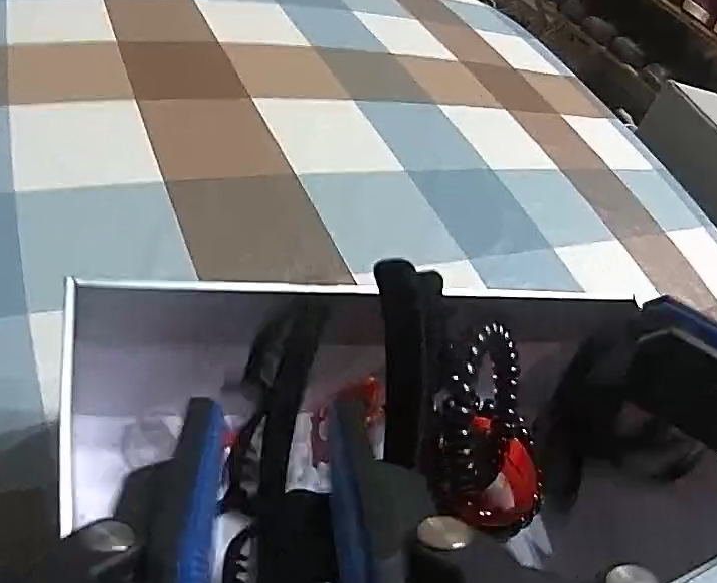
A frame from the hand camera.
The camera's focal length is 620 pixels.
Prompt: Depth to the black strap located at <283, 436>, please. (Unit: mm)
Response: 141

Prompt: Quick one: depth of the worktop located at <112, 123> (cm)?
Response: 26.7

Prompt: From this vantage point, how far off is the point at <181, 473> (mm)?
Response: 92

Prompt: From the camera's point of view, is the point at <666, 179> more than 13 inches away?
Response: Yes.

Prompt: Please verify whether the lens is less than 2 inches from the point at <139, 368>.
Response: No.

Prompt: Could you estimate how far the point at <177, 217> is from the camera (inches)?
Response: 9.5

